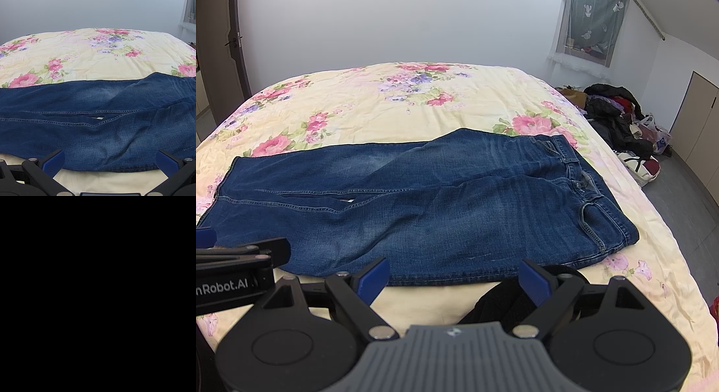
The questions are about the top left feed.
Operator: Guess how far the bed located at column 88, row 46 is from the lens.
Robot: It's roughly 94 centimeters from the lens.
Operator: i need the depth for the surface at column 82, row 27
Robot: I'd say 224 centimeters.
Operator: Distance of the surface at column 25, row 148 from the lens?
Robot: It's about 38 centimeters away.
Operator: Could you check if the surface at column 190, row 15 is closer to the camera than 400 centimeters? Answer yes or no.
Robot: Yes.
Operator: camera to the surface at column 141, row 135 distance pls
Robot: Roughly 42 centimeters.
